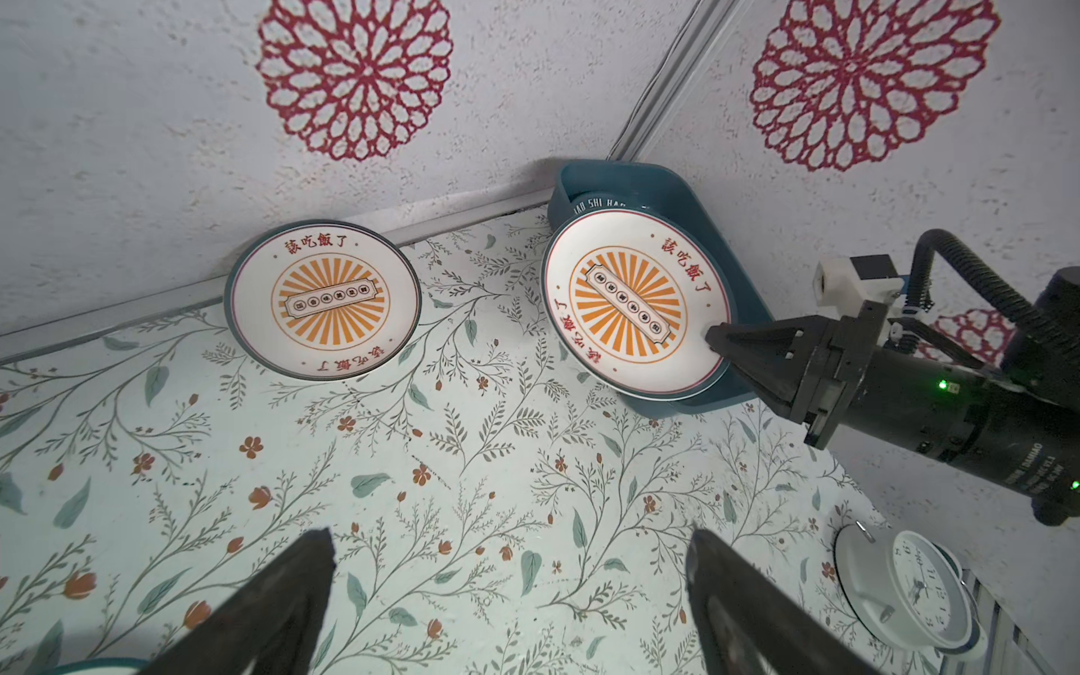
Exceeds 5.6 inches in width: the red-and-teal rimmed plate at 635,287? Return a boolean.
true
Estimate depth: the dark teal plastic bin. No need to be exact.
approximately 23 inches
